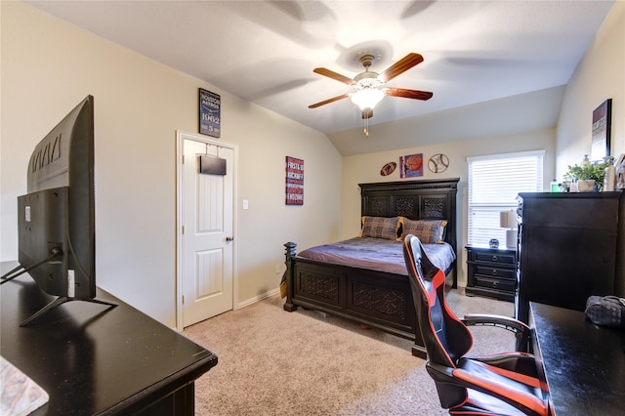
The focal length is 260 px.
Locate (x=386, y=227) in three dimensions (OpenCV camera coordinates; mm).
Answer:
(1271, 328, 4445)

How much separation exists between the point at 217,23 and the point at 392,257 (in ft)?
8.68

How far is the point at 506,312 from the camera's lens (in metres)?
3.15

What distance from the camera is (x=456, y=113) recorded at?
12.1 feet

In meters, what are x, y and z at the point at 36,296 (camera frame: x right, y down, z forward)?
(-1.09, 0.35, 1.02)

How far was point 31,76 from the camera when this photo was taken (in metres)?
1.84

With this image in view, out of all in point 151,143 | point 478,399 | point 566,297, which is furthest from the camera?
point 151,143

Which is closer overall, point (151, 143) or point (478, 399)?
point (478, 399)

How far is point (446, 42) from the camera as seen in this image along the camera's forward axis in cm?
216

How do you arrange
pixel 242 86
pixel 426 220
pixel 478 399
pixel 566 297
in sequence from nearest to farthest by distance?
pixel 478 399
pixel 566 297
pixel 242 86
pixel 426 220

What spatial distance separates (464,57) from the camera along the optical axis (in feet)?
7.81

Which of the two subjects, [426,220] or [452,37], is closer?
[452,37]

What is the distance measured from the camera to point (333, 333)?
8.57 ft

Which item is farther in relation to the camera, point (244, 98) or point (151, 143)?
point (244, 98)

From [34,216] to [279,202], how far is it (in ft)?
9.91

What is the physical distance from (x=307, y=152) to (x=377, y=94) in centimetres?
226

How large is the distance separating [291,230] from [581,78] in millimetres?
3669

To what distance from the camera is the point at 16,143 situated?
178 centimetres

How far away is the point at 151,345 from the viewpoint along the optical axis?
0.64 m

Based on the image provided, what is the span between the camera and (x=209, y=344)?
7.93ft

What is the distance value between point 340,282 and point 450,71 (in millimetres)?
2471

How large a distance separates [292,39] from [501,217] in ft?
11.3

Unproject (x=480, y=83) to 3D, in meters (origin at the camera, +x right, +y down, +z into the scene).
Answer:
(1.89, -1.40, 2.89)
